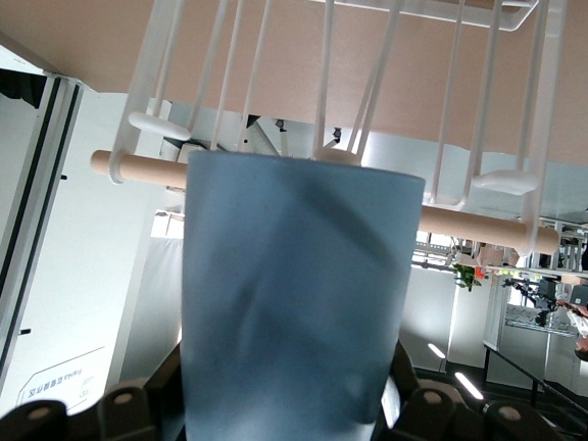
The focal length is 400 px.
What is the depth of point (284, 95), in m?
0.534
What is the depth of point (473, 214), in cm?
20.4
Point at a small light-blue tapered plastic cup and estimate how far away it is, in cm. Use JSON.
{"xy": [298, 246], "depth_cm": 9.6}
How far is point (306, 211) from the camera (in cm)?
9.5
